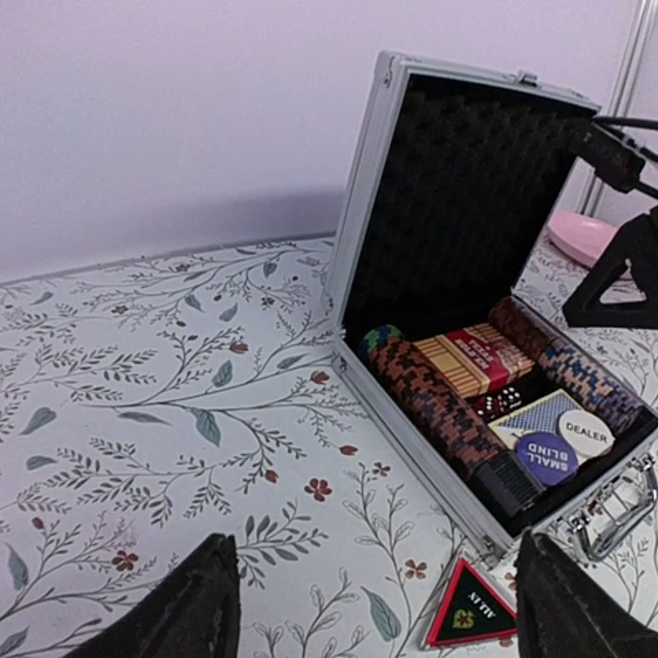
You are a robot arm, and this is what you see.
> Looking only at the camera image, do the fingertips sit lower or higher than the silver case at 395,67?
lower
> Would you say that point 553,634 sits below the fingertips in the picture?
yes
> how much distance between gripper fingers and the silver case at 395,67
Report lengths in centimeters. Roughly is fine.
approximately 24 centimetres
